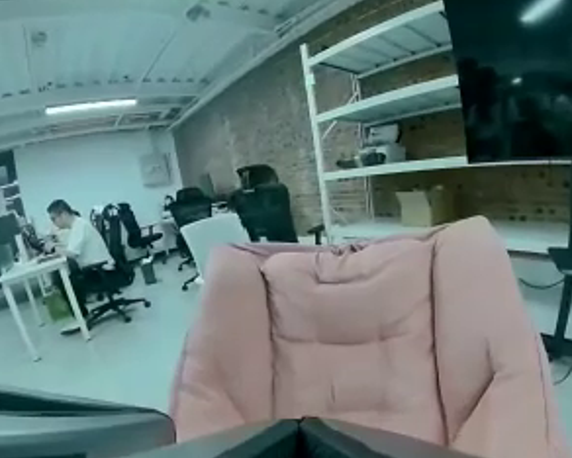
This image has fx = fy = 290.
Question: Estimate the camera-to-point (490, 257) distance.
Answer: Point (490, 257) sits about 0.49 meters away.

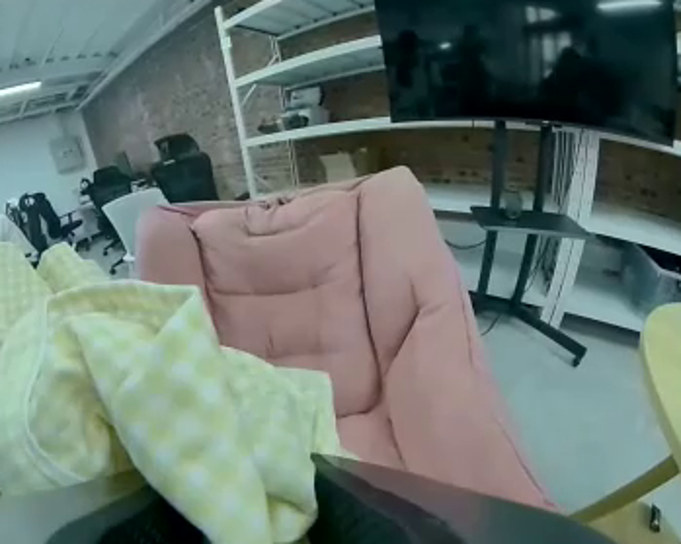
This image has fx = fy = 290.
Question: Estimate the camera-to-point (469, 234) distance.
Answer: Point (469, 234) sits about 2.17 meters away.

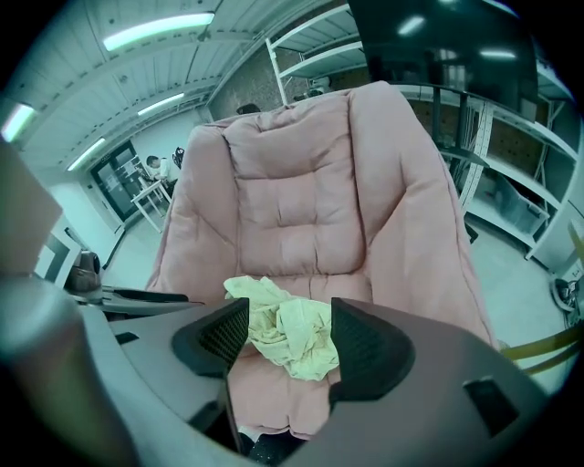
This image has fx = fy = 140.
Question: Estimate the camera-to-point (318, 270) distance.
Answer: Point (318, 270) sits about 0.38 meters away.

